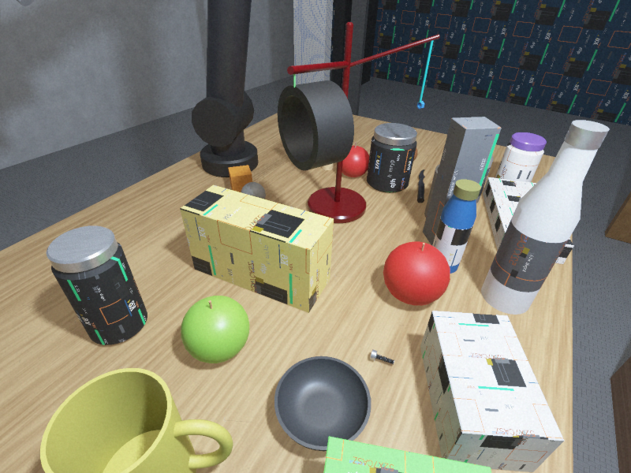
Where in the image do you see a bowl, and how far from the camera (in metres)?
(322,402), 0.354 metres

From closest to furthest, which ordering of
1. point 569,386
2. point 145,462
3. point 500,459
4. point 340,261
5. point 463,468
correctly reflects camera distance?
point 145,462 → point 463,468 → point 500,459 → point 569,386 → point 340,261

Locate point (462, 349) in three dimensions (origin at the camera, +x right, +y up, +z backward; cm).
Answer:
(13.7, -10.6, -33.7)

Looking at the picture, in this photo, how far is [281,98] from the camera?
0.432 metres

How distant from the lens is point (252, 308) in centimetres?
45.1

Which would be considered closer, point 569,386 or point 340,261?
point 569,386

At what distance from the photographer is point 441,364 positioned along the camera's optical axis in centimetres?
33.6

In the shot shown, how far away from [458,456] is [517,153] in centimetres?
53.4

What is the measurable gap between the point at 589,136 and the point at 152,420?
46.8 centimetres

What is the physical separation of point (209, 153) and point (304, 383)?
51.6cm

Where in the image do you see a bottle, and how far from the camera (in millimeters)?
(543,223), 375 millimeters

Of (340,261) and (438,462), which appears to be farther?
(340,261)

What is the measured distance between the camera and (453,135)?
1.545 ft

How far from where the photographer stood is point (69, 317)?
43.4 cm

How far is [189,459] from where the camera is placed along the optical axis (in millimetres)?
288

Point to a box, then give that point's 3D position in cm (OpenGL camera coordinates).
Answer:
[260, 245], at (-6.3, -1.0, -41.6)

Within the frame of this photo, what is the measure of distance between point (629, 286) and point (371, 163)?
1344mm

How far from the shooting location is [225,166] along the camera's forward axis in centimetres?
69.8

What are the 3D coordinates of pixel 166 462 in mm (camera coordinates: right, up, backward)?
(-103, -155, -248)

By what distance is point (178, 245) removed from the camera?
54.6 cm
